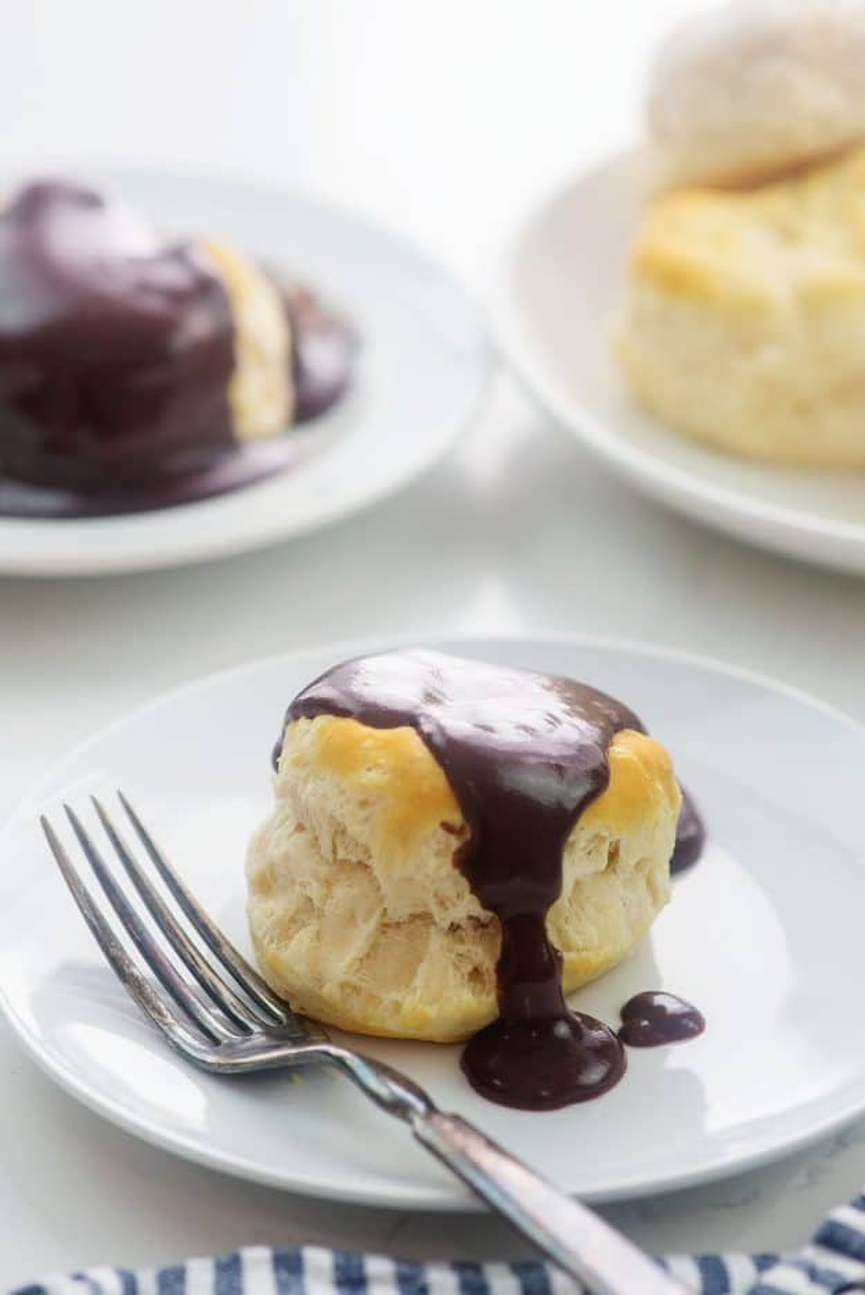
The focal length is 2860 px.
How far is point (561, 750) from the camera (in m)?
0.429
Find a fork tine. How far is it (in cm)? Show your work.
Location: (119, 952)
Endpoints: (39, 819), (188, 1054)
Size in pixels = sqrt((188 - 39)**2 + (1054 - 819)**2) = 278 px
Actual size ~ 4.2 cm
Depth = focal length * actual size / size in pixels = 2860 * 4.2 / 278 = 43.2 cm
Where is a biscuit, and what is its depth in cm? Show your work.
Location: (413, 894)
Endpoints: (251, 894), (666, 861)
Size in pixels = sqrt((666 - 251)**2 + (894 - 861)**2) = 416 px
Actual size ~ 6.3 cm
Depth = focal length * actual size / size in pixels = 2860 * 6.3 / 416 = 43.3 cm
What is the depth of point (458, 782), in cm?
42.2
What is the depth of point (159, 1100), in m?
0.413
